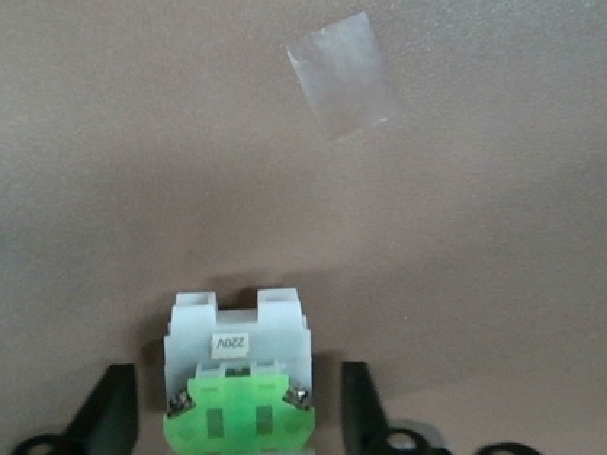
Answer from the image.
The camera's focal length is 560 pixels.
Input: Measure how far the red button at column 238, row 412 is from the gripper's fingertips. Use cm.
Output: 2.9
